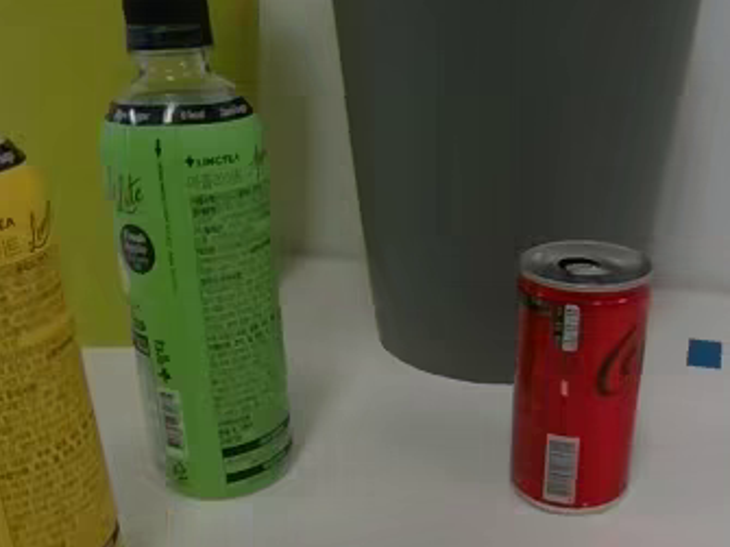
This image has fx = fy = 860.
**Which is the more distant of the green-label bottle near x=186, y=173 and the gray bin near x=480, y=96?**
The gray bin is more distant.

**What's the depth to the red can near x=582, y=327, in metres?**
Roughly 0.320 metres from the viewpoint.

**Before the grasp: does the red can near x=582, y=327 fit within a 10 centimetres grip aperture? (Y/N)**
Y

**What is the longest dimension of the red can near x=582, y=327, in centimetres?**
That's around 11.2 centimetres.

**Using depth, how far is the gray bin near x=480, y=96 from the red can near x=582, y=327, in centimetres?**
My estimate is 13.5 centimetres.

